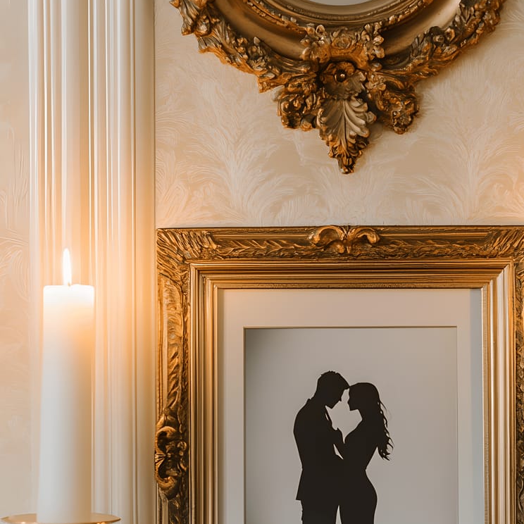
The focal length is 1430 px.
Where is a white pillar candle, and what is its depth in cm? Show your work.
Pixel: (67, 401)
Opposite edges: (63, 521), (67, 251)
Apparent size = sqrt((67 - 63)^2 + (521 - 251)^2) = 270 px
Actual size ≈ 24.6 cm
Distance from the camera = focal length * actual size / apparent size = 1430 * 24.6 / 270 = 130.3 cm
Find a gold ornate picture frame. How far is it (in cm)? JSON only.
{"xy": [431, 470], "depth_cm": 141.1}
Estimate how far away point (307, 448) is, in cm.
140.9
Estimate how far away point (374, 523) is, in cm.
140.8
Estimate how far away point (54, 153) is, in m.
1.411
